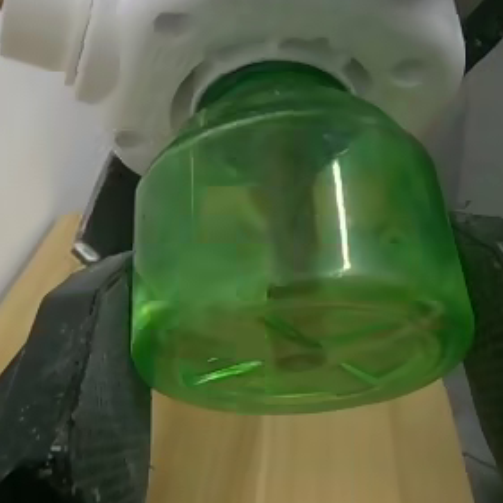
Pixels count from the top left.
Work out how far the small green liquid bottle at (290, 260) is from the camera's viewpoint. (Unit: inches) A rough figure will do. 3 inches
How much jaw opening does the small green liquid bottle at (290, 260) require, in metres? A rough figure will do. 0.04 metres
